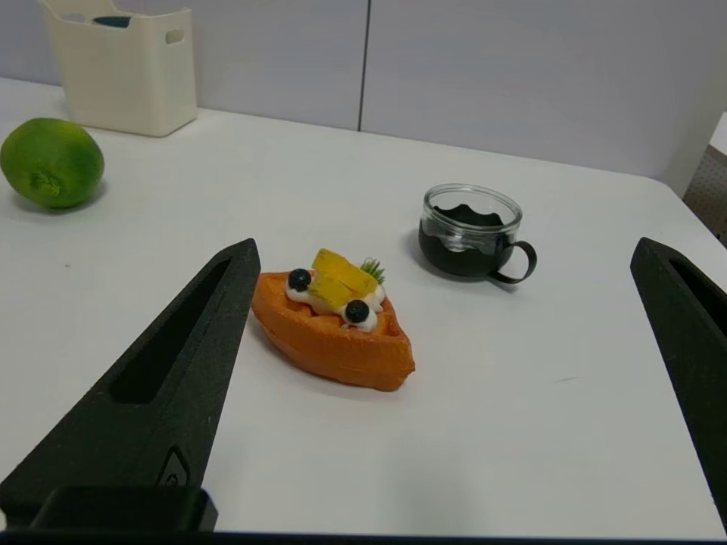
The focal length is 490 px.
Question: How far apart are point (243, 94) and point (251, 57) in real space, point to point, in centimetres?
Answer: 5.1 cm

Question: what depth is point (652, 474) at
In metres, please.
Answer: 0.238 m

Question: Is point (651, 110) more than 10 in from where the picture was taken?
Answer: yes

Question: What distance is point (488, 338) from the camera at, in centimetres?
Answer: 32.0 cm

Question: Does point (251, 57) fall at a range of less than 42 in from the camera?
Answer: yes

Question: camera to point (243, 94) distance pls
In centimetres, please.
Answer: 65.6 cm

